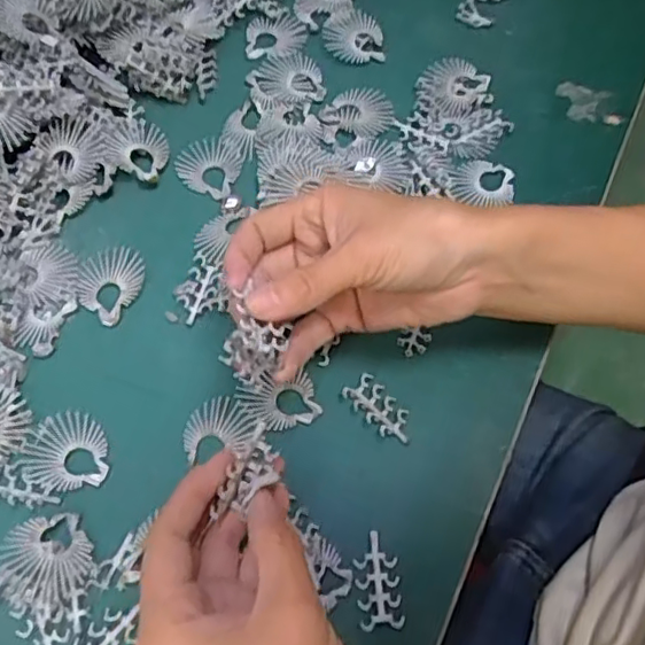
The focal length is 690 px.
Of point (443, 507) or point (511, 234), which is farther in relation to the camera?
point (443, 507)

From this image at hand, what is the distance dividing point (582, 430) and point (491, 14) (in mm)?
307

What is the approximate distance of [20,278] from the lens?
1.262 ft

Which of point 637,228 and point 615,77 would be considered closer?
point 637,228

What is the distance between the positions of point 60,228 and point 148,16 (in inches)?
6.36

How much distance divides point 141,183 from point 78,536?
207mm

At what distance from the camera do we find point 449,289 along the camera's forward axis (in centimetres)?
30.2

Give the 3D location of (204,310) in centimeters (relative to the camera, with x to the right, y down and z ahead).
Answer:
(-6.6, -0.7, 38.5)

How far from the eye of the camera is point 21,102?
1.269 ft

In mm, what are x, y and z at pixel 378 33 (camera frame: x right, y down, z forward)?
(38, -198, 470)

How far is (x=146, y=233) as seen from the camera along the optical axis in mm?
405

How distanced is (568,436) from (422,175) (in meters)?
0.221

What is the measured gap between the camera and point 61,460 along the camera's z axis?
1.140 ft

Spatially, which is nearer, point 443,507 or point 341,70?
point 443,507

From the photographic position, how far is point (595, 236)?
31.8cm

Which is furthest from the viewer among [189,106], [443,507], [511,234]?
[189,106]

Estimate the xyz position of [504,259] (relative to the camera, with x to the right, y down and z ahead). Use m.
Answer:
(0.079, -0.027, 0.298)

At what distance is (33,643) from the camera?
1.020 feet

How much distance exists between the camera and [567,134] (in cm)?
44.9

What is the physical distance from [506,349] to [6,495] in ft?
0.891

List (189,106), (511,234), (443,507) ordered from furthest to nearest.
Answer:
(189,106)
(443,507)
(511,234)

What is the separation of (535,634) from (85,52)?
461 millimetres

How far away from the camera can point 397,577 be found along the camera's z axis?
1.084ft
